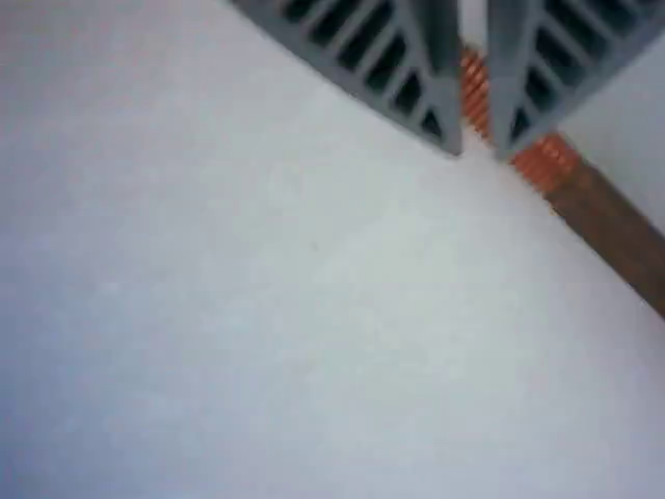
1. Would you say point (265, 88) sits under 40 centimetres away from the camera? (yes/no)
Yes
2. Would you say point (219, 443) or point (393, 200) is farther from the camera? Answer in a sentence.
Point (393, 200) is farther.
3. How far does the camera sit from point (408, 246)? Tell me briefly.
Estimated at 17.7 centimetres.
4. Estimate the camera's range to point (206, 68). Answer in a sentence.
I'd say 19.8 centimetres.
